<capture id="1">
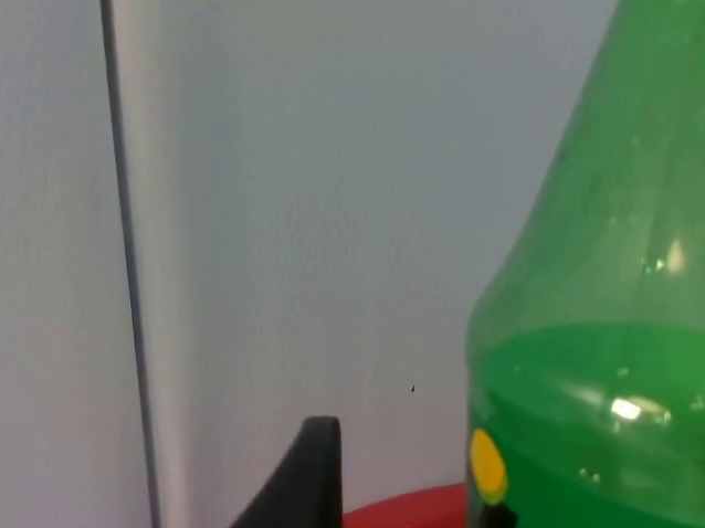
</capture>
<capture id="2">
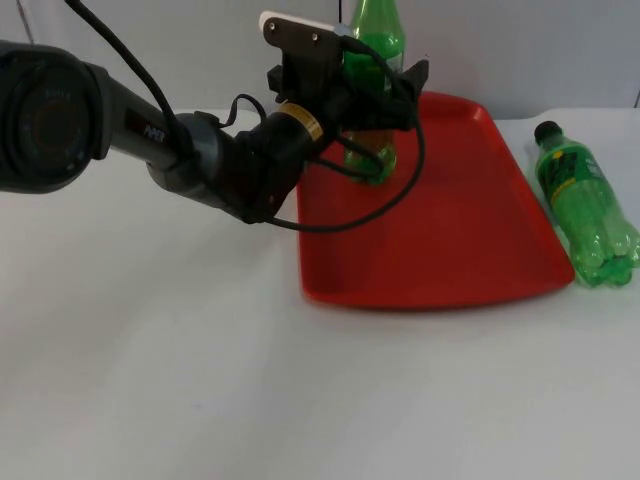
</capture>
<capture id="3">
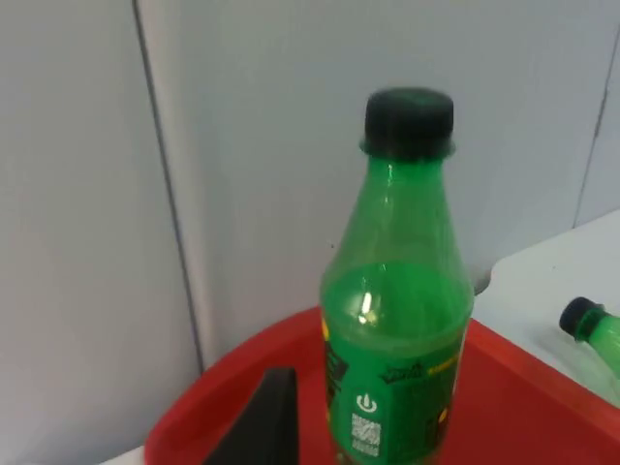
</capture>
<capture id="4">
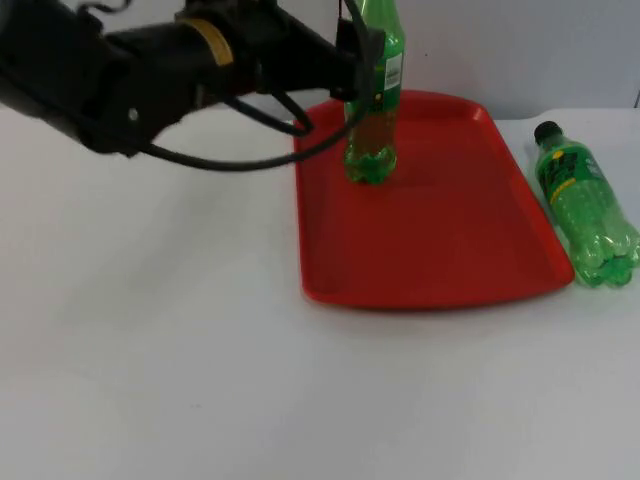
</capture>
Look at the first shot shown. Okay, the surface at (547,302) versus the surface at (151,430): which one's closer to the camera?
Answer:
surface at (151,430)
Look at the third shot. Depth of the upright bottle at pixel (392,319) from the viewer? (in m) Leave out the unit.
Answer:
0.21
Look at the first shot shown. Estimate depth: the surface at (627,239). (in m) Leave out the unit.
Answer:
0.30
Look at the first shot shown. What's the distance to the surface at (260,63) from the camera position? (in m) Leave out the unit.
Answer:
0.21
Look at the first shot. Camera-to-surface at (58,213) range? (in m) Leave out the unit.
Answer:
0.19
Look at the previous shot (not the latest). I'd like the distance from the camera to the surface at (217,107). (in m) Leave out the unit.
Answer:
0.33
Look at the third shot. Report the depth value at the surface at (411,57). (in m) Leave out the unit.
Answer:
0.38
